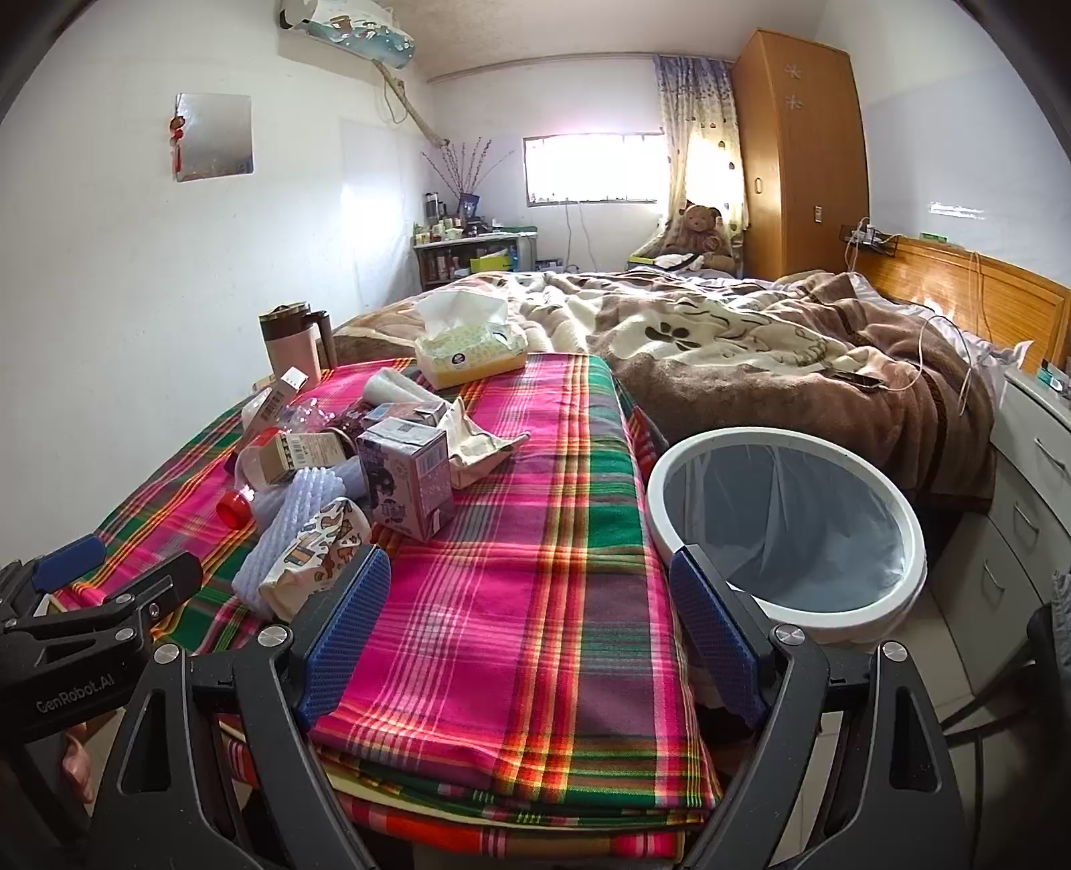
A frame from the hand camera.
Query: Give three numbers, x, y, z, in cm: the position of the yellow tissue pack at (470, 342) relative to the camera, with axes x right, y up, z backward.
Result: (-7.0, 13.1, -51.9)
